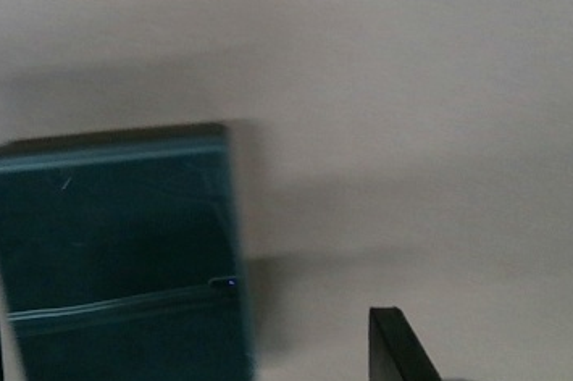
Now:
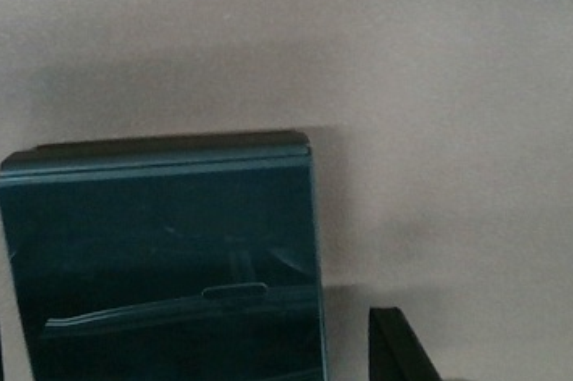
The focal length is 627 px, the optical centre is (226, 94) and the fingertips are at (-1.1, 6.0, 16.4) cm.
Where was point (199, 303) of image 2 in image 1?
[146, 268]
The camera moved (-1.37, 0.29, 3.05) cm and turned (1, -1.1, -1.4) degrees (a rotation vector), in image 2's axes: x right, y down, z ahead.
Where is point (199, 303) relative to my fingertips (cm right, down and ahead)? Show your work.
Same point in image 1: (146, 268)
Lens distortion: small
With the camera's turn undone = (146, 268) rotated by (-1, 1.1, 1.4) degrees = (153, 278)
Parallax in x = 153 - 199 = -46 px
Pixels from centre = 153 - 226 = -73 px
Depth = (focal length * move right - pixels from centre * move ahead) / parallax = (627 * (-1.37) - (-73) * 3.05) / (-46) = (-858.99 - (-222.65)) / (-46) = -636.34 / (-46) = 13.8 cm
Right of the camera = (x - centre x) * depth / focal length = (199 - 226) * 13.8 / 627 = -0.6 cm
Down from the camera = (y - centre y) * depth / focal length = (303 - 94) * 13.8 / 627 = 4.6 cm
From the fingertips = (right, down, depth) - fingertips = (-0.6, 4.6, 13.8) - (-1.1, 6.0, 16.4) = (0.5, -1.4, -2.6) cm
If I closed now, would that point be between the fingertips? maybe
